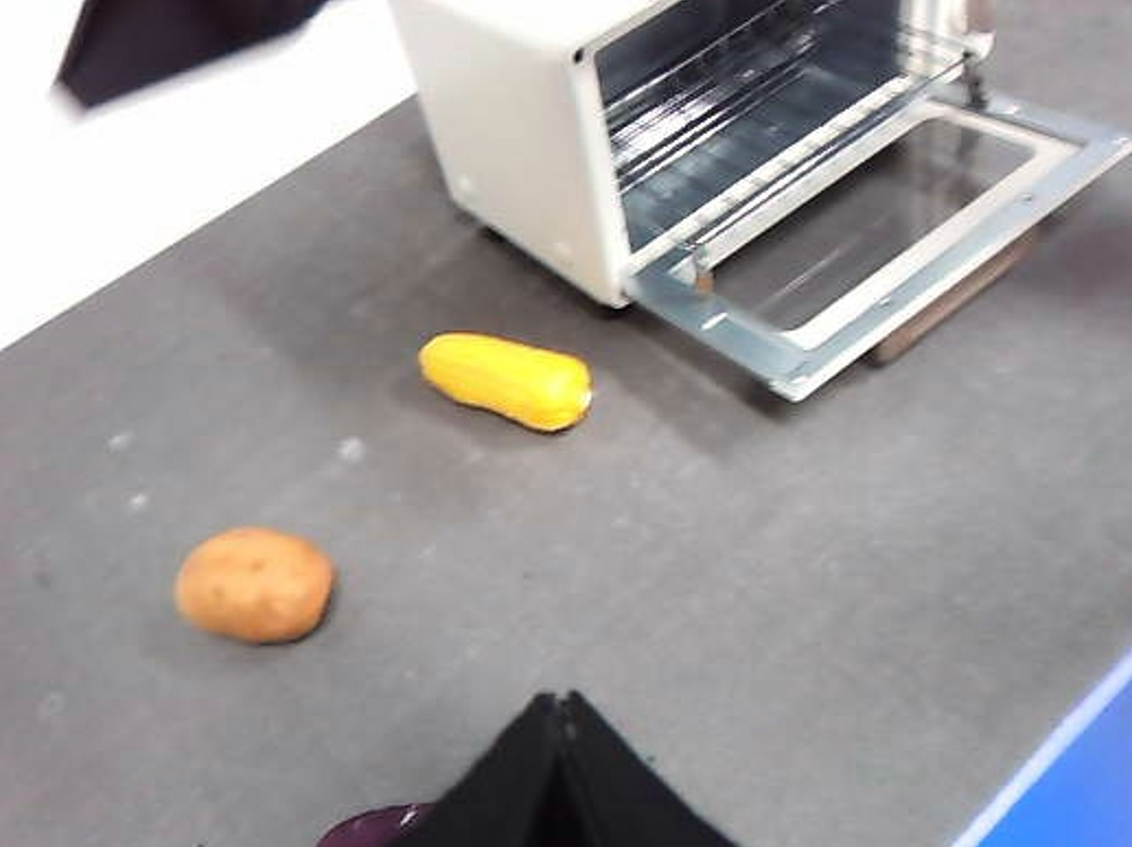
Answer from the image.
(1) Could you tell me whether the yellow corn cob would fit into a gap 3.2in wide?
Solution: yes
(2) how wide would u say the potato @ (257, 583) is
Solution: ~3.3in
